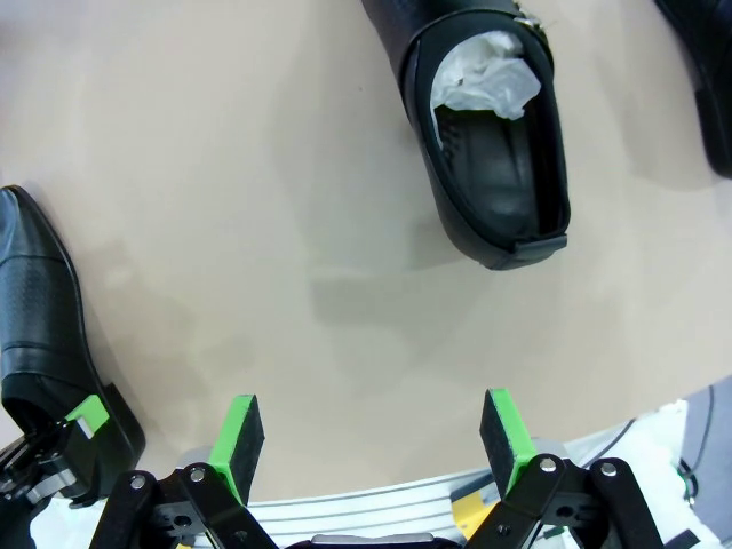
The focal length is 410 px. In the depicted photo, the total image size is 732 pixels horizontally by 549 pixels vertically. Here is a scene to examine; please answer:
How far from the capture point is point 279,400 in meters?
0.31

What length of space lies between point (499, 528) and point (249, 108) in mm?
269

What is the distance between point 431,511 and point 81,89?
23.70 inches

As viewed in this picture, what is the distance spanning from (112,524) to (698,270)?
387mm

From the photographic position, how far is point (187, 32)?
0.792ft

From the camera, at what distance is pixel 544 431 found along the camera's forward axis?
0.994ft

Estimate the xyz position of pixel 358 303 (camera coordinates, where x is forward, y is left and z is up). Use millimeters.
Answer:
(284, 5, -14)

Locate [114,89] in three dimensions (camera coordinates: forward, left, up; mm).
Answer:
(253, 192, 147)

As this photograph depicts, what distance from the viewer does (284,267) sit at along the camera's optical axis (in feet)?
0.92

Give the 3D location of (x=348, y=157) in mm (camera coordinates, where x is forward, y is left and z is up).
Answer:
(260, 12, 81)

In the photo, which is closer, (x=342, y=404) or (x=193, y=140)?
(x=193, y=140)

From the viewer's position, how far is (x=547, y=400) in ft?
0.97

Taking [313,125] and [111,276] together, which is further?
[111,276]

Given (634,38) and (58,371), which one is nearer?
(634,38)

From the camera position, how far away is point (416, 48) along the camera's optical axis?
0.543 ft

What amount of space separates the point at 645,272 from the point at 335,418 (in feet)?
0.86

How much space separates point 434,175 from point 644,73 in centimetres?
20.6

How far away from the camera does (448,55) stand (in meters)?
0.16

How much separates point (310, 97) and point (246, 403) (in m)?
0.20

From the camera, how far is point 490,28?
0.15 meters

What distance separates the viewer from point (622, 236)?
261mm
